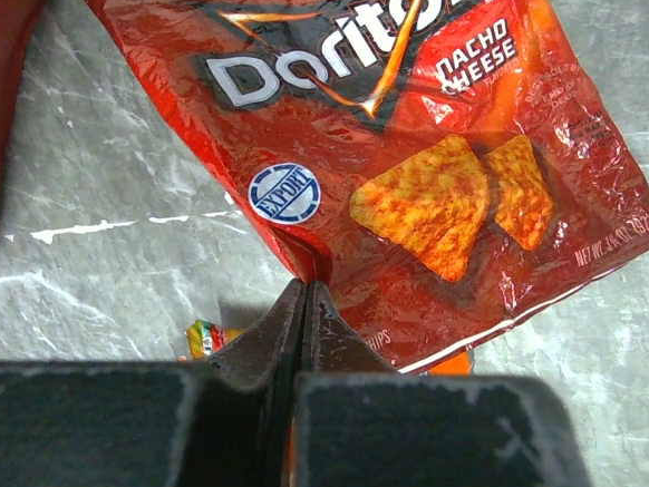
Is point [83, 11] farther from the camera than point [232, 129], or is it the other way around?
Point [83, 11]
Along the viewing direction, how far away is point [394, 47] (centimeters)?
18.7 cm
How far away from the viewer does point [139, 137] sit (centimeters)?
26.6 cm
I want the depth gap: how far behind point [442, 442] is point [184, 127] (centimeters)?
13.1 cm
